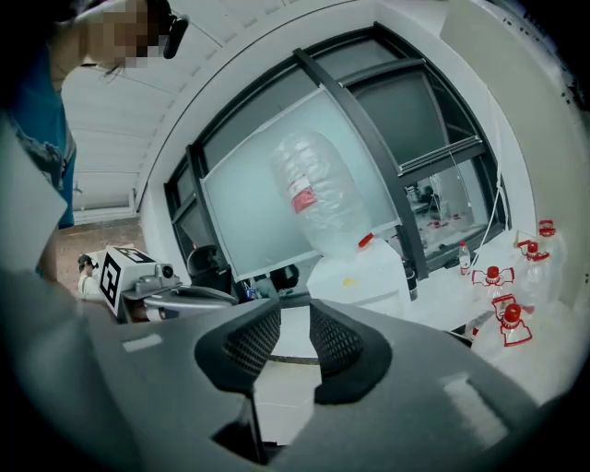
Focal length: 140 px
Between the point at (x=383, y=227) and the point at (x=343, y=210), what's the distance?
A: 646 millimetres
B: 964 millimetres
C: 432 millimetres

A: 646 millimetres

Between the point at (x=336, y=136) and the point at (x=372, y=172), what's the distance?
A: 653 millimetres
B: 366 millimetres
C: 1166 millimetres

B: 366 millimetres

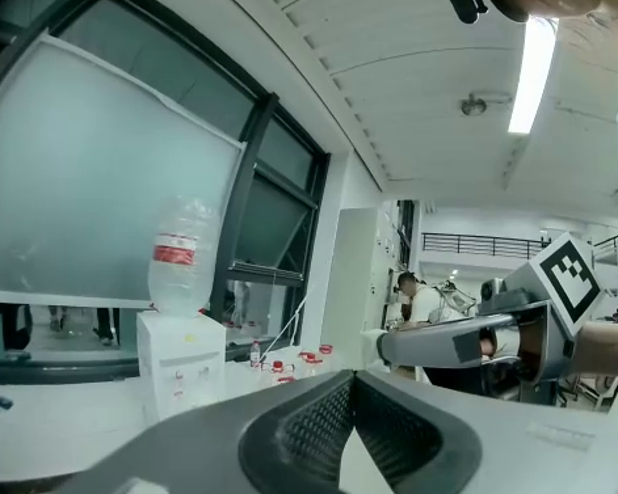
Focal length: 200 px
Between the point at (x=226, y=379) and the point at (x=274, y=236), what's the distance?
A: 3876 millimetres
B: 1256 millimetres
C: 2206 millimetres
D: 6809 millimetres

B: 1256 millimetres

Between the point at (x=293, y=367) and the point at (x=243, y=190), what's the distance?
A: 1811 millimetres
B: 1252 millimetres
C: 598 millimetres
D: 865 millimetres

B: 1252 millimetres

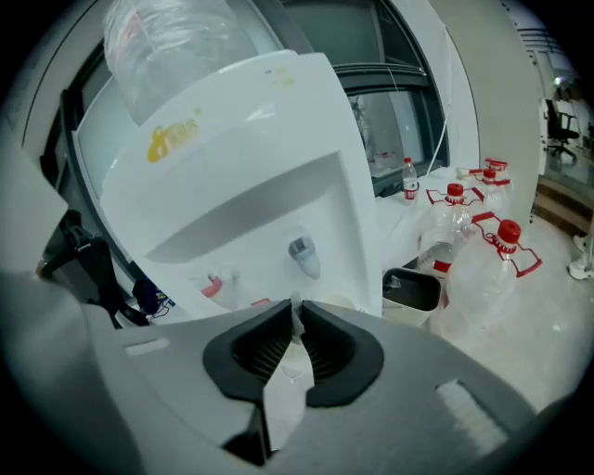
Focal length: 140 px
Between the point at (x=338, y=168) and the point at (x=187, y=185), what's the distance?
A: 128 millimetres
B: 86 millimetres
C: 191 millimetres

A: 128 millimetres

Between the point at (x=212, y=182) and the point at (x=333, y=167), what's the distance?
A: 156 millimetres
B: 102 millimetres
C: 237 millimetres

B: 102 millimetres

